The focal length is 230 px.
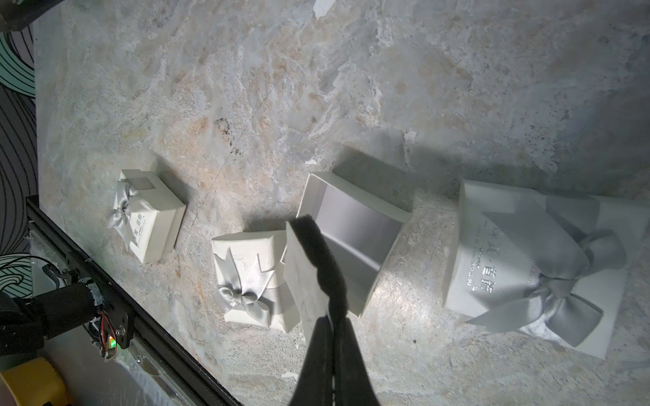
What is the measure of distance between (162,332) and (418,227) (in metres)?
0.37

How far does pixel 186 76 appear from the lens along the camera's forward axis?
248 mm

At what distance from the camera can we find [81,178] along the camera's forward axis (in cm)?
37.2

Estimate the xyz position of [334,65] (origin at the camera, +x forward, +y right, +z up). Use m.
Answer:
(0.180, 0.003, 0.099)

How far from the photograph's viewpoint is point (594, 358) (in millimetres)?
134

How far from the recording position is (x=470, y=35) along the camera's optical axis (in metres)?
0.14

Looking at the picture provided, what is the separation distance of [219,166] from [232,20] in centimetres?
13.1

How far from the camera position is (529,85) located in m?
0.13

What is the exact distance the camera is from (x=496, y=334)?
15.3cm

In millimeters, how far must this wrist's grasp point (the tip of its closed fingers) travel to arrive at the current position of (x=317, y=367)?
29

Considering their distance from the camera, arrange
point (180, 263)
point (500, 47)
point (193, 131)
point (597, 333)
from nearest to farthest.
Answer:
point (597, 333)
point (500, 47)
point (193, 131)
point (180, 263)

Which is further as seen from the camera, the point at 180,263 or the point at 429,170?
the point at 180,263

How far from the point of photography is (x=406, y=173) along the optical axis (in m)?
0.17

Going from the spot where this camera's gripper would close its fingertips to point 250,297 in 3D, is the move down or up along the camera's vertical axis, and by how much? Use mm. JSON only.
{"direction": "down", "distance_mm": 22}

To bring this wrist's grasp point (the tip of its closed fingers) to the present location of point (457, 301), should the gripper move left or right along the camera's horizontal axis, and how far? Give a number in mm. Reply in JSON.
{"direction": "right", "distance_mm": 76}

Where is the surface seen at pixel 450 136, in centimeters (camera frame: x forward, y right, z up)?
(15.2, 7.9, 4.0)

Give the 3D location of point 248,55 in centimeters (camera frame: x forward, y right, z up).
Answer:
(21.2, -7.7, 12.6)

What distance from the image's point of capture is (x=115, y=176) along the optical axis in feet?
1.08

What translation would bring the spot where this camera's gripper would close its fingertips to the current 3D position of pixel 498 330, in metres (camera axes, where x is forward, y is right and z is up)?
(0.033, 0.093, -0.018)

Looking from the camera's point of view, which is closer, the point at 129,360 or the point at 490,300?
the point at 490,300

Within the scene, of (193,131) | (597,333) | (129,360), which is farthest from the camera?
(129,360)

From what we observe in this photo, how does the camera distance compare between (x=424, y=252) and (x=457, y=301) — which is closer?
(x=457, y=301)

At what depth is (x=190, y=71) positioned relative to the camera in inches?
9.65

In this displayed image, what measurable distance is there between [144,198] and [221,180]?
0.278 ft

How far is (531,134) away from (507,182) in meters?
0.03

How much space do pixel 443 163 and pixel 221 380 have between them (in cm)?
33.0

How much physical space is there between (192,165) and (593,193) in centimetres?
33.2
